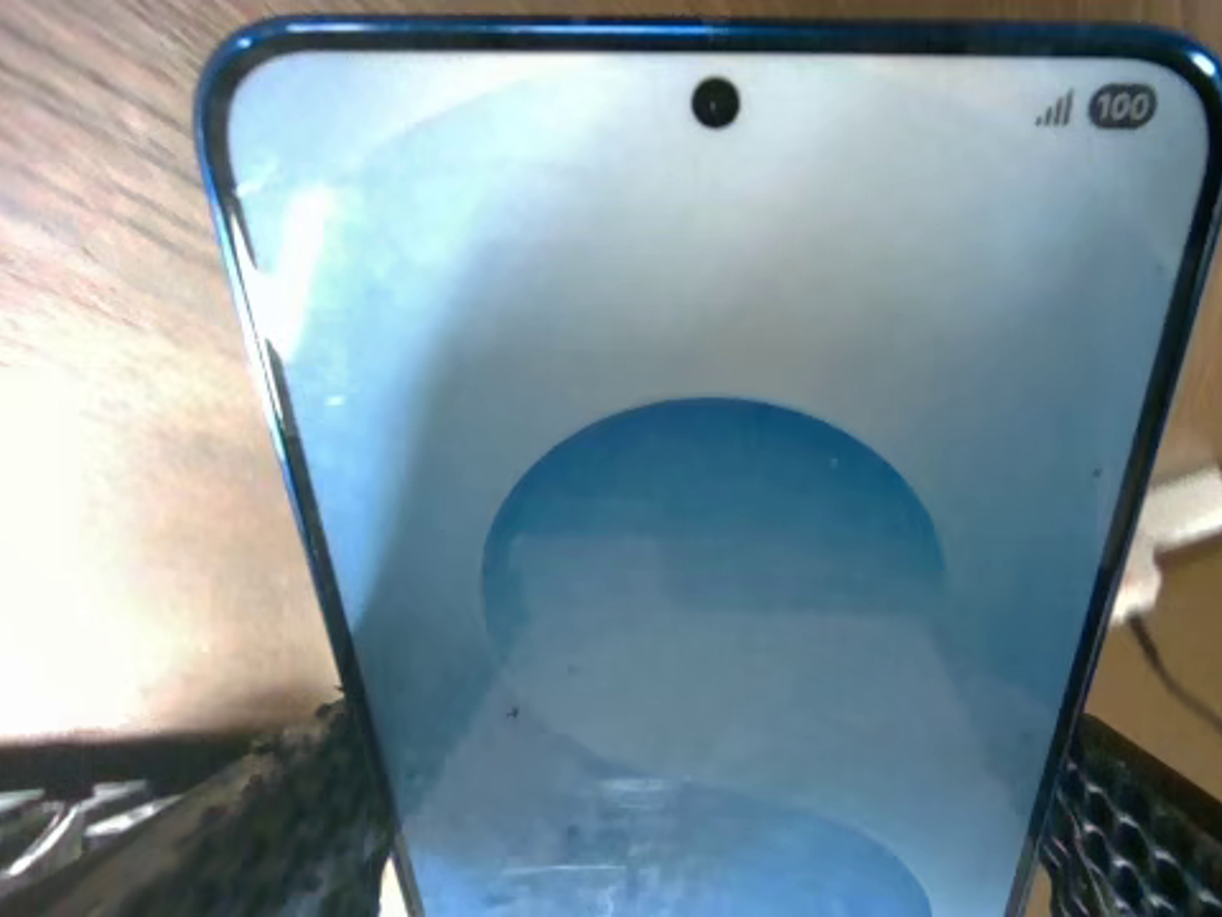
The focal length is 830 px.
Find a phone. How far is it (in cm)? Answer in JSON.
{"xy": [721, 291], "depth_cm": 6.3}
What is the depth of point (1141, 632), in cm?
84.4
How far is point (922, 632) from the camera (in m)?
0.08
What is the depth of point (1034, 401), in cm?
6.7
